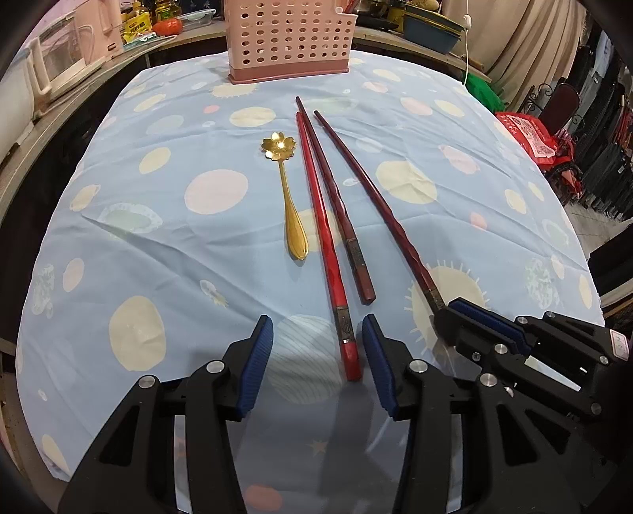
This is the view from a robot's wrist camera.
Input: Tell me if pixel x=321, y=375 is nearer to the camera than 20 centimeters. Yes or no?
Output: Yes.
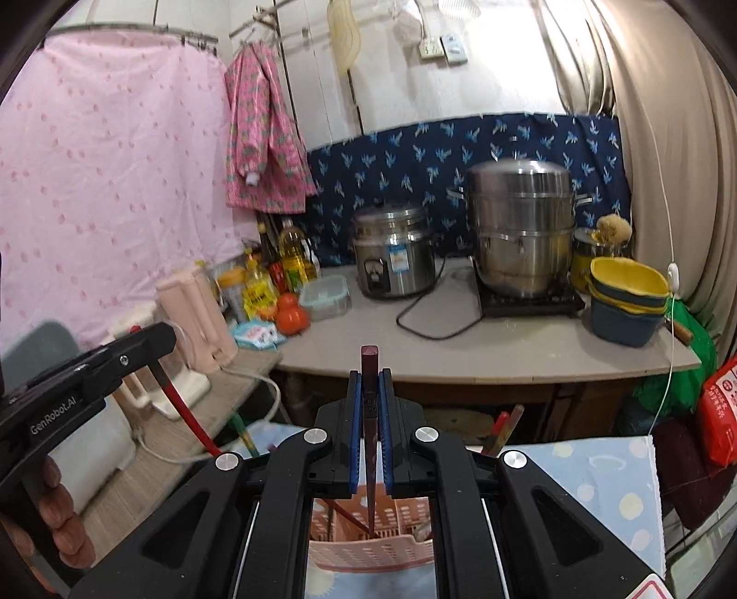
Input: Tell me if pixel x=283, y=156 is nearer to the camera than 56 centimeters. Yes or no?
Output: No.
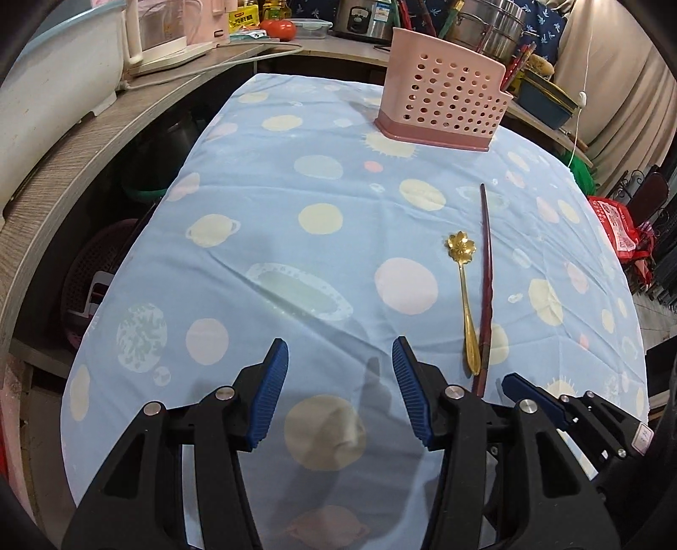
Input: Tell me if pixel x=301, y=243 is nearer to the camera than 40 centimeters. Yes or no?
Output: Yes.
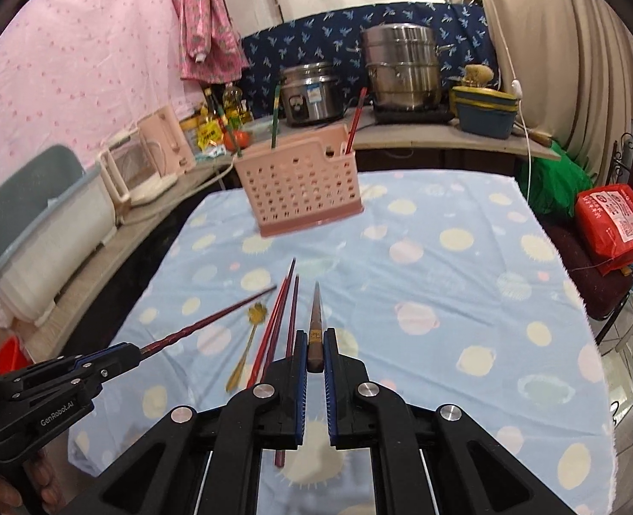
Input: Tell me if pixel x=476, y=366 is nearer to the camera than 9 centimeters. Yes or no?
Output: No.
